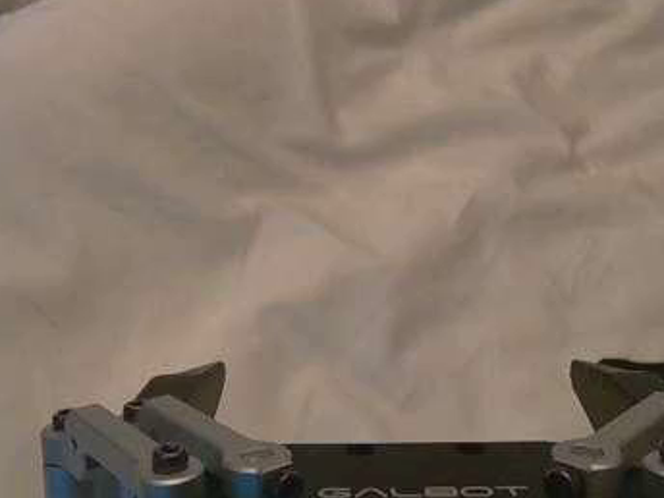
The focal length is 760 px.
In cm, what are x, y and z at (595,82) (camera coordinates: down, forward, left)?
(-13.4, 59.8, -21.2)

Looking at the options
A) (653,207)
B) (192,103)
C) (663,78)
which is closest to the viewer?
(192,103)

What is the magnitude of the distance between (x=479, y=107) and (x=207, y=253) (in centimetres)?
24.4

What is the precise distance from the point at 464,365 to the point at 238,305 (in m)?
0.106

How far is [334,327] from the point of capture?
0.336 meters

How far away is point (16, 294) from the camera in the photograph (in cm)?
28.2

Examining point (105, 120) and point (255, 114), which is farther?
point (255, 114)

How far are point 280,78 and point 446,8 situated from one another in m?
0.226

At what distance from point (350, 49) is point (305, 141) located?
4.17 inches

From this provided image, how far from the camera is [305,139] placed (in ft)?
1.360

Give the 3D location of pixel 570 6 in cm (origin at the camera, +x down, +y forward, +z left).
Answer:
(-22.3, 68.1, -21.9)

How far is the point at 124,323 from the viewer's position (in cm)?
30.2

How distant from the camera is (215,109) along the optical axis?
1.259 ft

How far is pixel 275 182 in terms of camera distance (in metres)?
0.386

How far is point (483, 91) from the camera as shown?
519 millimetres

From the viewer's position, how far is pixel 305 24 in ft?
1.493

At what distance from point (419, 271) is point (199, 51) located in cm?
16.1

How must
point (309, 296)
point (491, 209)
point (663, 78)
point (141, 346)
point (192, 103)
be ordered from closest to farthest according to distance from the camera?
1. point (141, 346)
2. point (309, 296)
3. point (192, 103)
4. point (491, 209)
5. point (663, 78)

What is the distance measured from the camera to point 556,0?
67.7 centimetres

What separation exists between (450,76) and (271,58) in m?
0.155

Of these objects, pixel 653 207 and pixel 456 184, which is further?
pixel 653 207

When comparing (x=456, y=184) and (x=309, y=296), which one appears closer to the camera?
(x=309, y=296)

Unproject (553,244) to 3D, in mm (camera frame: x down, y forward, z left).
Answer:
(-3, 424, -124)
